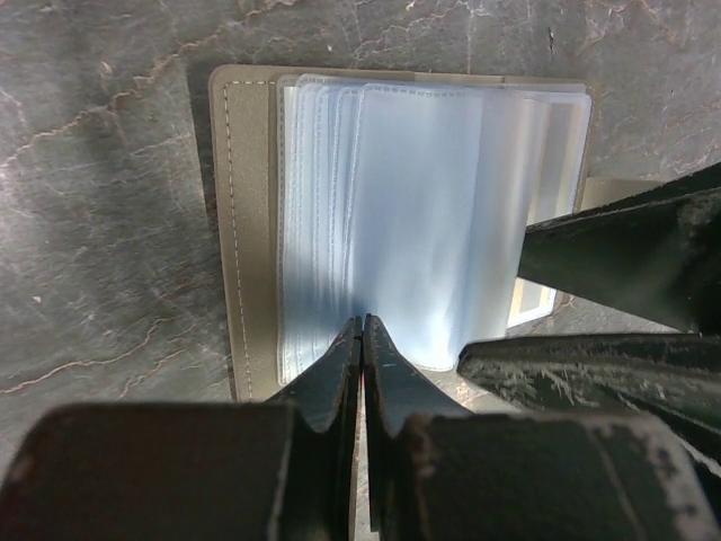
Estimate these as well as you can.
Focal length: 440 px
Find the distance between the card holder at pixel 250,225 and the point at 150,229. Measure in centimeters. Approx. 2.5 cm.
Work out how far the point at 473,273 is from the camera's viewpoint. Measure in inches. Approx. 6.6 in.
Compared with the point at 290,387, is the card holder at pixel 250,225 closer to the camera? No.
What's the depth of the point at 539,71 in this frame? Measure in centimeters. Approx. 16.4 cm.
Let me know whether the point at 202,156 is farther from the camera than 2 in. Yes.
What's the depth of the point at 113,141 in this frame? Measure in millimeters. Approx. 100 mm.
